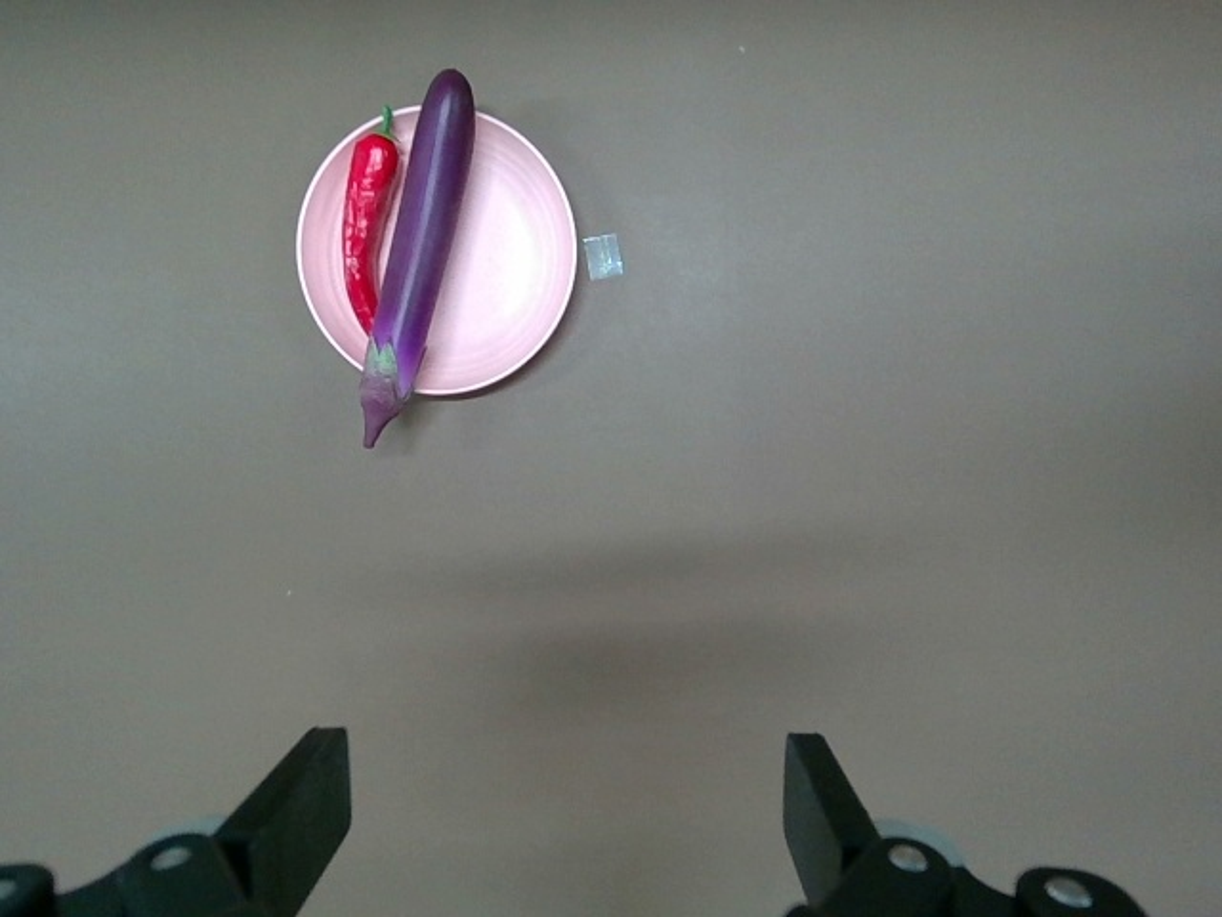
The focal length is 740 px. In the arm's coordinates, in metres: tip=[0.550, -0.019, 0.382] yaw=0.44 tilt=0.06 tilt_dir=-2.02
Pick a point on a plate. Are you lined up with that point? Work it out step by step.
Plate: pixel (506, 285)
Going straight down, the gripper lands at: (628, 485)
Error right in the image ≈ -0.086 m
Error up in the image ≈ 0.146 m
Image right, in the arm's axes = (cos(yaw), sin(yaw)) = (cos(0.44), sin(0.44)) = (0.905, 0.426)
Image up, in the arm's axes = (-sin(yaw), cos(yaw)) = (-0.426, 0.905)
Move = error right * image right + error up * image up = -0.086 * (0.905, 0.426) + 0.146 * (-0.426, 0.905) = (-0.140, 0.095) m
New position = tip + move = (0.550, -0.019) + (-0.140, 0.095) = (0.410, 0.076) m
Length of the move = sqrt((-0.140)^2 + 0.095^2) = 0.169 m
Lined up (within 0.02 m)? 0.169 >= 0.02, so no
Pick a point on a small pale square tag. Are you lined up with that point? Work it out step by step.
Small pale square tag: pixel (602, 258)
Going straight down, the gripper lands at: (628, 485)
Error right in the image ≈ -0.017 m
Error up in the image ≈ 0.164 m
Image right, in the arm's axes = (cos(yaw), sin(yaw)) = (cos(0.44), sin(0.44)) = (0.905, 0.426)
Image up, in the arm's axes = (-sin(yaw), cos(yaw)) = (-0.426, 0.905)
Move = error right * image right + error up * image up = -0.017 * (0.905, 0.426) + 0.164 * (-0.426, 0.905) = (-0.085, 0.141) m
New position = tip + move = (0.550, -0.019) + (-0.085, 0.141) = (0.465, 0.122) m
Length of the move = sqrt((-0.085)^2 + 0.141^2) = 0.165 m
Lined up (within 0.02 m)? 0.165 >= 0.02, so no
